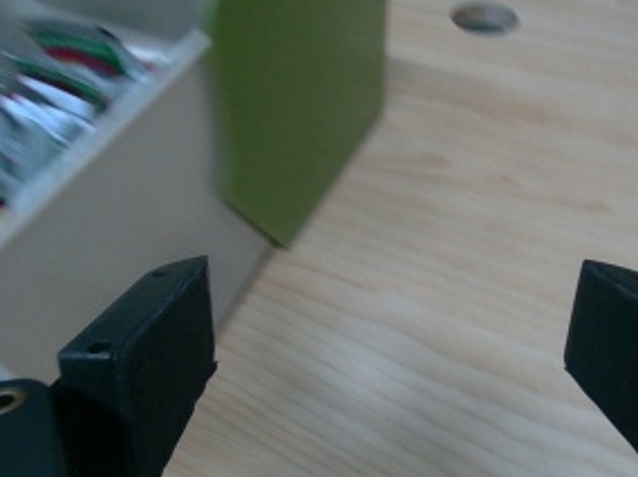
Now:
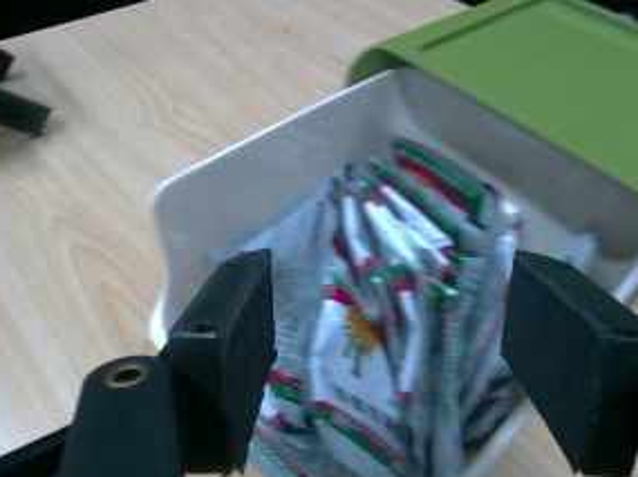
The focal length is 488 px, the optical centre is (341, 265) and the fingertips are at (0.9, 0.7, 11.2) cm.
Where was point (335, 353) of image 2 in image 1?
out of view
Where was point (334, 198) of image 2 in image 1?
out of view
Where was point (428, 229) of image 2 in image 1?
[76, 104]
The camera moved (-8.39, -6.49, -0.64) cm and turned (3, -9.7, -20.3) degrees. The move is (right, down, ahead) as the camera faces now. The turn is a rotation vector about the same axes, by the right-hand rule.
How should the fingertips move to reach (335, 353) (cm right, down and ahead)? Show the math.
Same point in image 1: out of view, so can't triangulate
Estimated depth ≈ 17.6 cm
Right of the camera = (x - centre x) × depth / focal length = (335 - 341) × 17.6 / 488 = -0.2 cm
Down from the camera = (y - centre y) × depth / focal length = (353 - 265) × 17.6 / 488 = 3.2 cm
From the fingertips = (right, down, depth) - fingertips = (-0.2, 3.2, 17.6) - (0.9, 0.7, 11.2) = (-1.1, 2.5, 6.4) cm
Between the fingers? no
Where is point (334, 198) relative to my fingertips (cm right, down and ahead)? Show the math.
Same point in image 1: out of view, so can't triangulate
Estimated depth ≈ 22.6 cm
Right of the camera = (x - centre x) × depth / focal length = (334 - 341) × 22.6 / 488 = -0.3 cm
Down from the camera = (y - centre y) × depth / focal length = (198 - 265) × 22.6 / 488 = -3.1 cm
From the fingertips = (right, down, depth) - fingertips = (-0.3, -3.1, 22.6) - (0.9, 0.7, 11.2) = (-1.2, -3.8, 11.4) cm
Between the fingers? no
